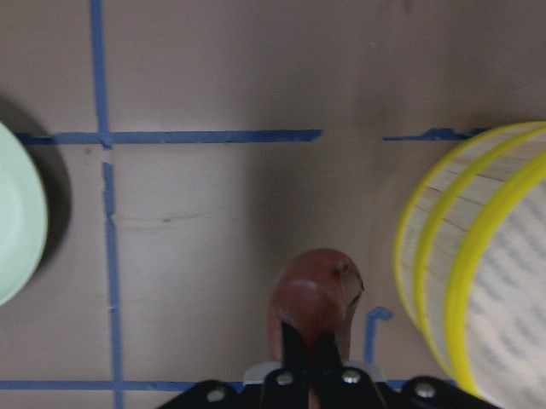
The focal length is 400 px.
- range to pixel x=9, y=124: 302 mm.
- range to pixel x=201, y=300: 346 mm.
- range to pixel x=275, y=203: 339 mm.
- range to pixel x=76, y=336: 339 mm.
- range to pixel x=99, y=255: 329 mm.
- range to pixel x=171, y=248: 335 mm.
